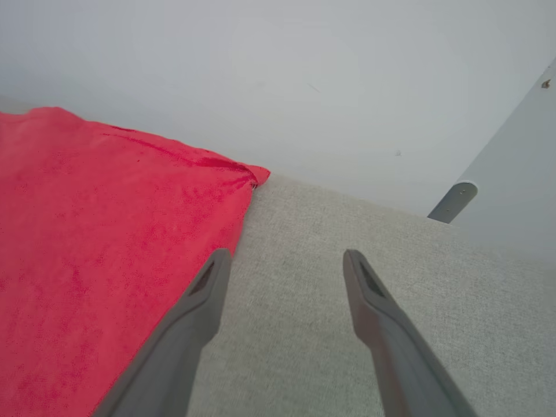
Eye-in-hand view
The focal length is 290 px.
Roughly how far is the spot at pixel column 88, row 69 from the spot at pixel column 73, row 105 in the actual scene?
roughly 10.7 cm
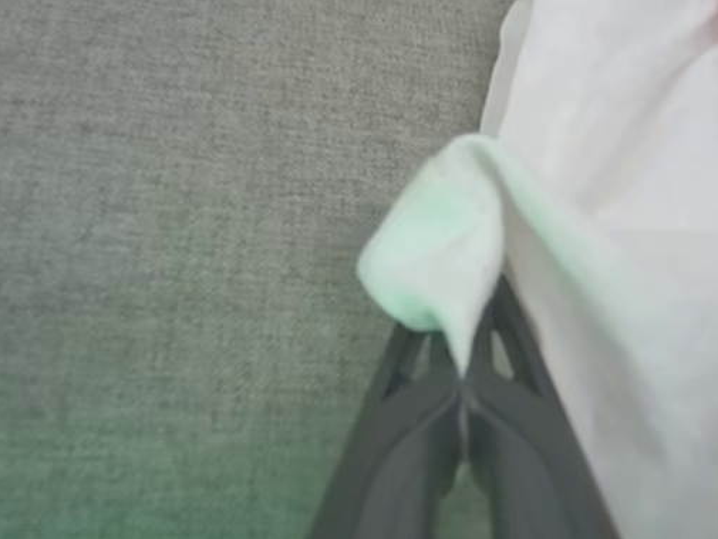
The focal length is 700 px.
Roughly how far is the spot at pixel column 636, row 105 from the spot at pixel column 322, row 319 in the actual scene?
roughly 6.8 cm
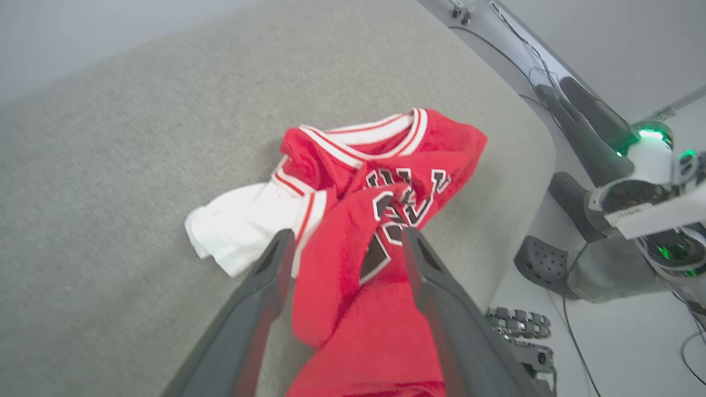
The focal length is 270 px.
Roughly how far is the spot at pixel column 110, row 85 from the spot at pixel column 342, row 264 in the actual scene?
roughly 29.3 cm
